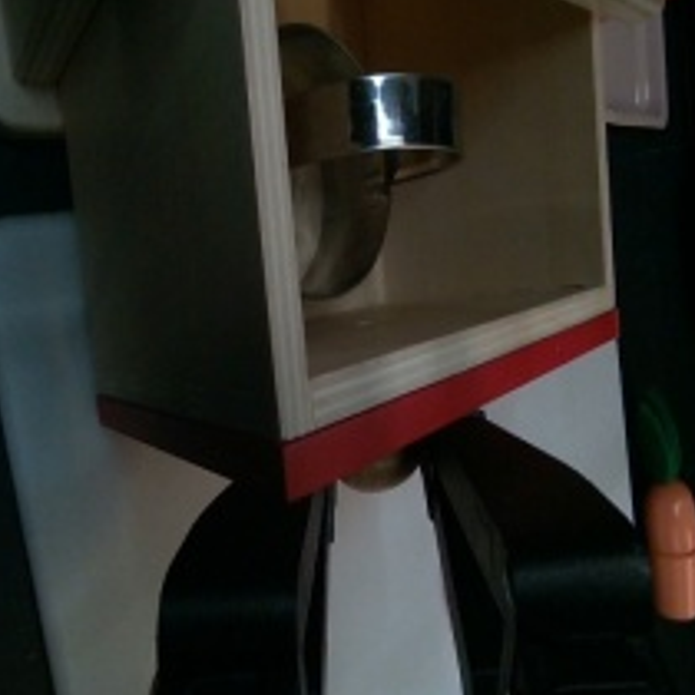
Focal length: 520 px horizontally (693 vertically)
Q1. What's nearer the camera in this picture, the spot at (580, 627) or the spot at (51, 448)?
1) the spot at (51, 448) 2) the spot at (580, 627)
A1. 2

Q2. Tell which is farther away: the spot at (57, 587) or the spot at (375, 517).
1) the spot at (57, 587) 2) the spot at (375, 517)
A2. 2

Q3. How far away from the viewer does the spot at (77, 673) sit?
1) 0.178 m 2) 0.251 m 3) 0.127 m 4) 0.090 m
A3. 3

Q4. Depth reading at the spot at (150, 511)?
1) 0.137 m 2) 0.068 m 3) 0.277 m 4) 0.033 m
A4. 1

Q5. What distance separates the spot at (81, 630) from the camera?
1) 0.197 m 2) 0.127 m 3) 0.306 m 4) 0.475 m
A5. 2

